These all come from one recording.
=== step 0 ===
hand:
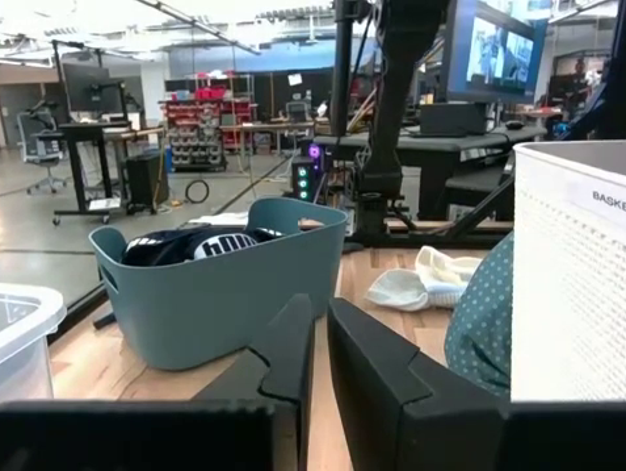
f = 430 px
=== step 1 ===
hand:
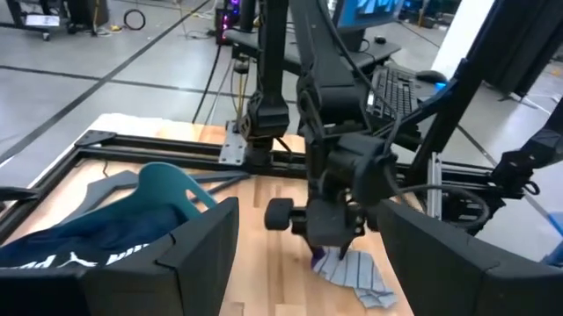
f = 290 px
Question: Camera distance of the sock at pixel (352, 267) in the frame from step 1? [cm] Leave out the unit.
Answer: 45.9

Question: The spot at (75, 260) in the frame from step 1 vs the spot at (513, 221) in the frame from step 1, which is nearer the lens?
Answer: spot at (75, 260) in the frame from step 1

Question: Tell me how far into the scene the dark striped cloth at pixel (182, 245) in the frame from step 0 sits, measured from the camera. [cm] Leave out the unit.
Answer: 42.6

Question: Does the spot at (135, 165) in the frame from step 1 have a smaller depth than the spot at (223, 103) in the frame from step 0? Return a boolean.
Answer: true

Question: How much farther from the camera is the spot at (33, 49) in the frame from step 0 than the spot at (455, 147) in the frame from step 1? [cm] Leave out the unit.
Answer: 166.7

